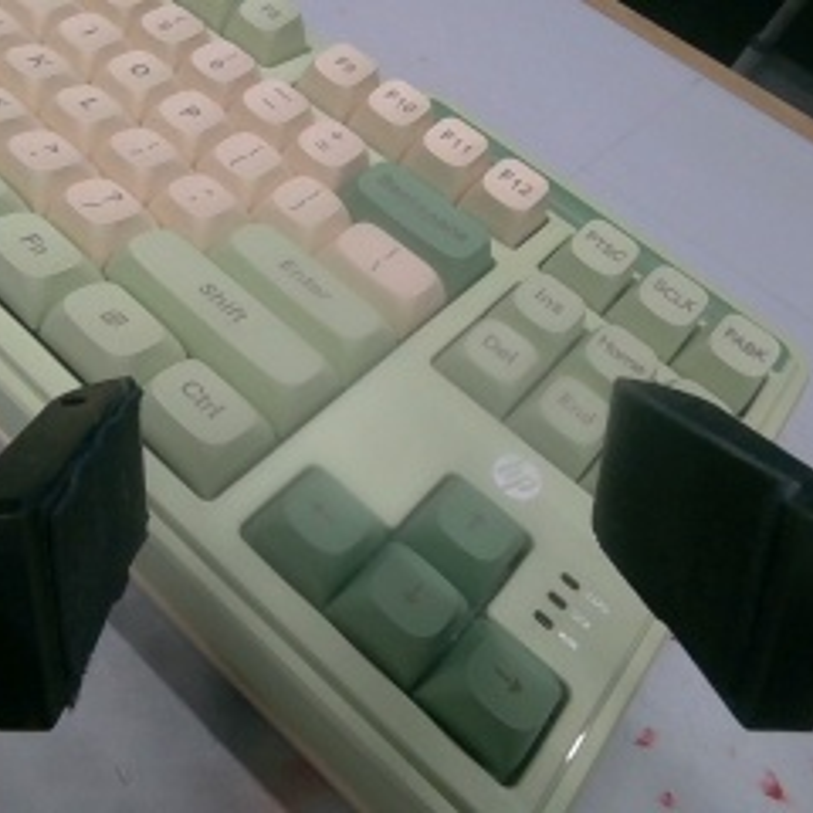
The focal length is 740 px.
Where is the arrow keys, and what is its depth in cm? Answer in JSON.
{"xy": [411, 601], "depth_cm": 11.6}
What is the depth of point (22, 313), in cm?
13.9
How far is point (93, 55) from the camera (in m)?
0.182
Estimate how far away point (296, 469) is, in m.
0.133
